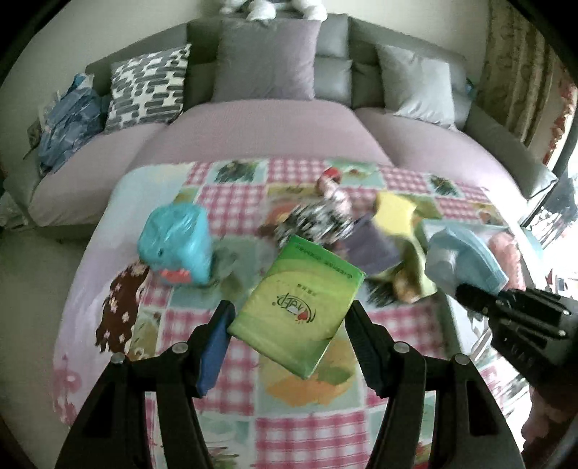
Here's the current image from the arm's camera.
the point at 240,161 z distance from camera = 0.45 m
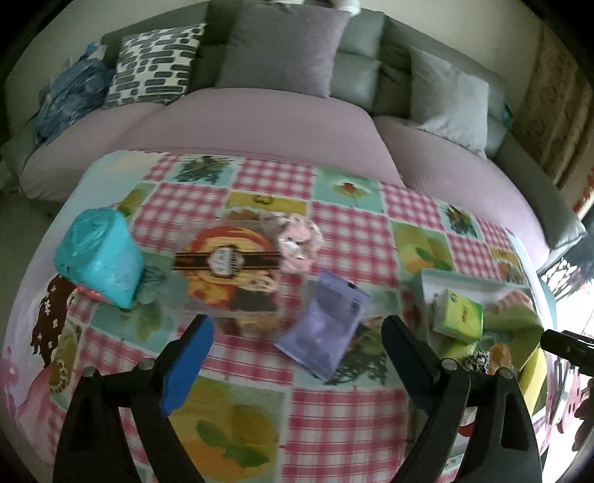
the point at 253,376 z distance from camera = 0.19 m
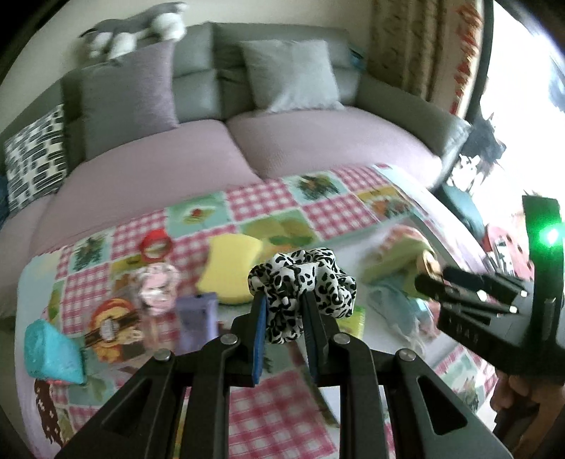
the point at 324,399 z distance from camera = 0.19 m
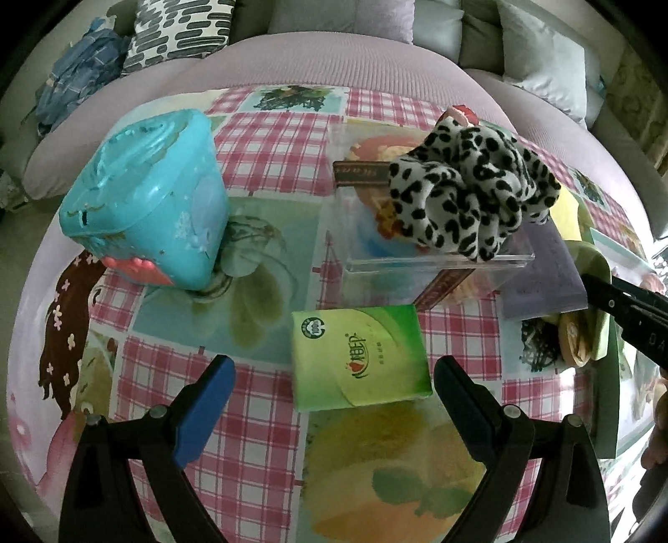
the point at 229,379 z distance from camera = 0.10 m
